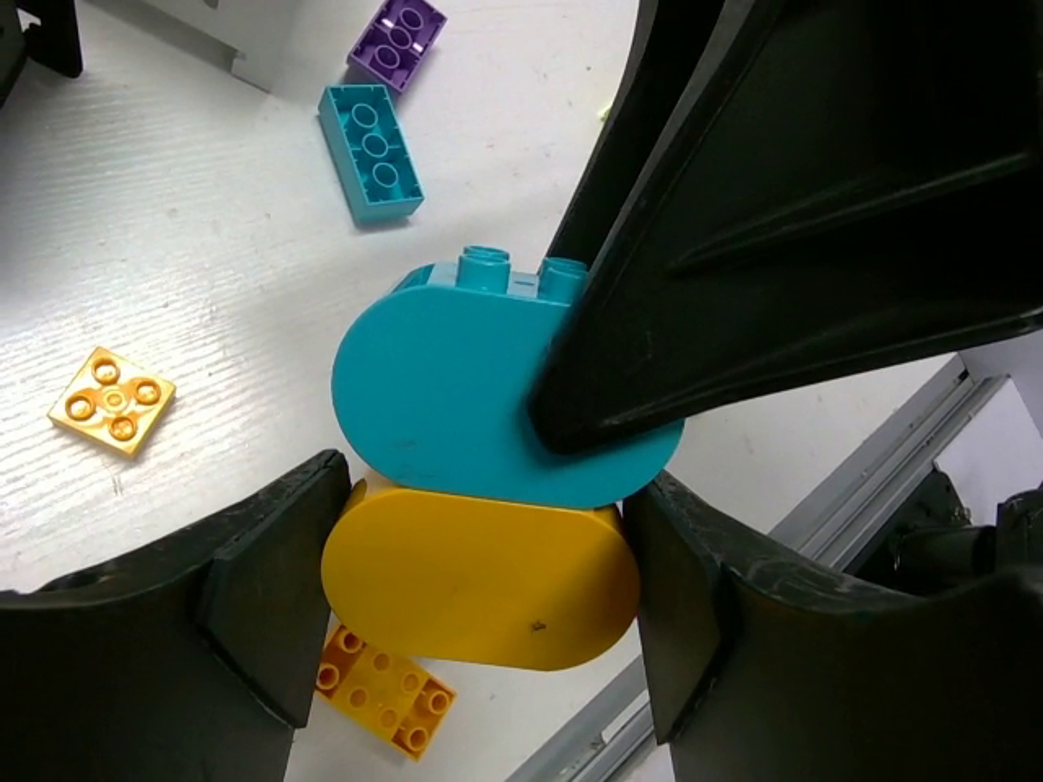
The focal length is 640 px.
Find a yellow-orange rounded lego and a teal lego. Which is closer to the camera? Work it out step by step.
Yellow-orange rounded lego: pixel (447, 577), depth ≈ 12.3 cm
Teal lego: pixel (356, 113), depth ≈ 31.9 cm
Comparison: 12.3 < 31.9
Answer: yellow-orange rounded lego
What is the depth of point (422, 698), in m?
0.27
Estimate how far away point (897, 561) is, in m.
0.46
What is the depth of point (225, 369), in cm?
28.1
